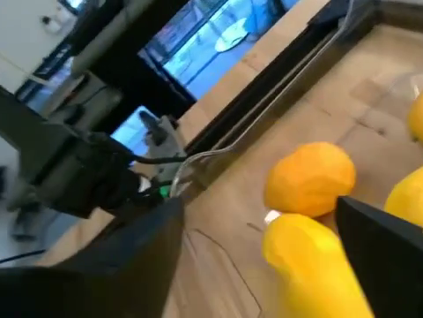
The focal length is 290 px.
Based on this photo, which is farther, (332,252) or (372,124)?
(372,124)

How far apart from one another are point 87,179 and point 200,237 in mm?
131

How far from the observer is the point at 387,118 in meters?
0.244

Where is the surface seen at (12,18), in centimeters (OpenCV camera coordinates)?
(-148.4, -105.5, 227.6)

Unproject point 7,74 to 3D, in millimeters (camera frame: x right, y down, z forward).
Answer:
(-1621, -672, 2425)

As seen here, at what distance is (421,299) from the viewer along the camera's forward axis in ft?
0.198

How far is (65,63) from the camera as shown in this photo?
2.454 meters

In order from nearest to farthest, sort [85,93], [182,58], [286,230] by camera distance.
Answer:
1. [286,230]
2. [85,93]
3. [182,58]

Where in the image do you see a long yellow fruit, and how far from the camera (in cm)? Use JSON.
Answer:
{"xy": [312, 264], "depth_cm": 17.2}

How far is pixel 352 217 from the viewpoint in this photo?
0.294ft

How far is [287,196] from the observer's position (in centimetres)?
21.3

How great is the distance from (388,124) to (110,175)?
0.281 meters

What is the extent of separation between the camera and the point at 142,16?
0.543m

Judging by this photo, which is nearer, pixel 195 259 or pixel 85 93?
pixel 195 259

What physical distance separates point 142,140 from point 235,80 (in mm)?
193

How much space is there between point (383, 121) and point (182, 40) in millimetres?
3041

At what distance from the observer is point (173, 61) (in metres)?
2.983

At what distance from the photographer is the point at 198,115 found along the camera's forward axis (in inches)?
17.79
